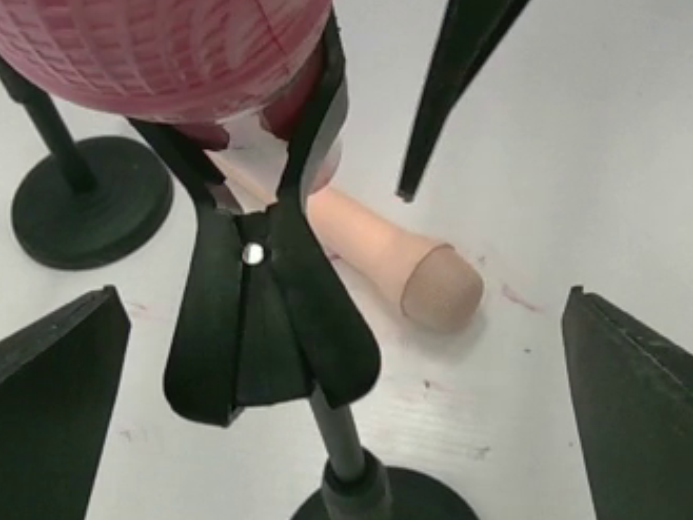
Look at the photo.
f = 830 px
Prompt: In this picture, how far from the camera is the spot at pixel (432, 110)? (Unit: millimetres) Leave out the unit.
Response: 202

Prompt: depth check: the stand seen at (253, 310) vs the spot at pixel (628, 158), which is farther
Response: spot at pixel (628, 158)

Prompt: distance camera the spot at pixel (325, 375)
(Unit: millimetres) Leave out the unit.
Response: 155

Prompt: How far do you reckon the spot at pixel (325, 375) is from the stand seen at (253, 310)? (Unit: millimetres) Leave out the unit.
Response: 18

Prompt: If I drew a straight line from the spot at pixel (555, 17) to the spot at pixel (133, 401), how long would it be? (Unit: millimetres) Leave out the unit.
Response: 425

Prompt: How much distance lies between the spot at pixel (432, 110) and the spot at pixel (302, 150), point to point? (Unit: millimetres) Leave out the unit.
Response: 58

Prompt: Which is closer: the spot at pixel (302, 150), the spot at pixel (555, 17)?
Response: spot at pixel (302, 150)

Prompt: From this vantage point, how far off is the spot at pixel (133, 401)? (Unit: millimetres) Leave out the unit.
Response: 487

